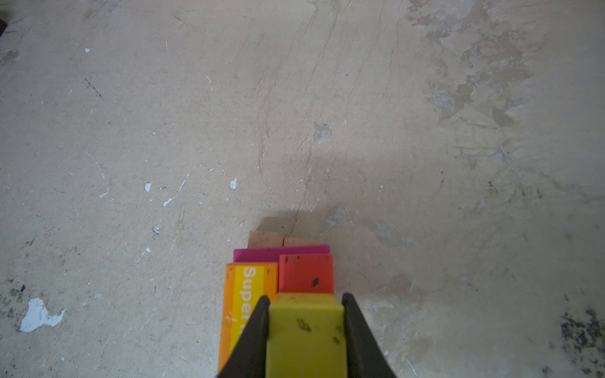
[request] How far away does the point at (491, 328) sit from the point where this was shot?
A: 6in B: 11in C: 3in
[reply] A
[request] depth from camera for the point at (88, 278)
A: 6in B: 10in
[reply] A
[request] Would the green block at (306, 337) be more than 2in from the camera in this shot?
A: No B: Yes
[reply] B
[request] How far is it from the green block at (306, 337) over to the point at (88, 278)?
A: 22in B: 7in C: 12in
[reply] B
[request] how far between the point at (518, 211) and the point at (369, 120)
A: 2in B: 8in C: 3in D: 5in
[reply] D
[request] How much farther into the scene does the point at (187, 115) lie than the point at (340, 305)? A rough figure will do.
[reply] 4in.
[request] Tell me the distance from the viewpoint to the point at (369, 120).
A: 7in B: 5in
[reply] A
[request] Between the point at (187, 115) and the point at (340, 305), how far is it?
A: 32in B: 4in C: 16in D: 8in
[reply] D
